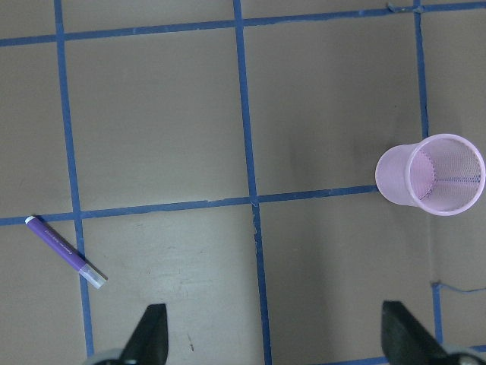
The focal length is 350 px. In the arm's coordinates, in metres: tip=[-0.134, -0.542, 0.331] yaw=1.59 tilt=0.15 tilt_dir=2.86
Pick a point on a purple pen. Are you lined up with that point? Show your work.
Purple pen: pixel (38, 227)
Going straight down, the gripper lands at: (246, 232)
Error right in the picture ≈ -0.277 m
Error up in the picture ≈ 0.012 m
Picture right, in the arm's axes = (cos(yaw), sin(yaw)) = (cos(1.59), sin(1.59)) = (-0.019, 1.000)
Picture up, in the arm's axes = (-sin(yaw), cos(yaw)) = (-1.000, -0.019)
Move = error right × picture right + error up × picture up = -0.277 × (-0.019, 1.000) + 0.012 × (-1.000, -0.019) = (-0.007, -0.277) m
New position = tip + move = (-0.134, -0.542) + (-0.007, -0.277) = (-0.141, -0.819) m
Distance to move = √((-0.007)² + (-0.277)²) = 0.277 m
Lined up (within 0.02 m)? 0.277 ≥ 0.02, so no
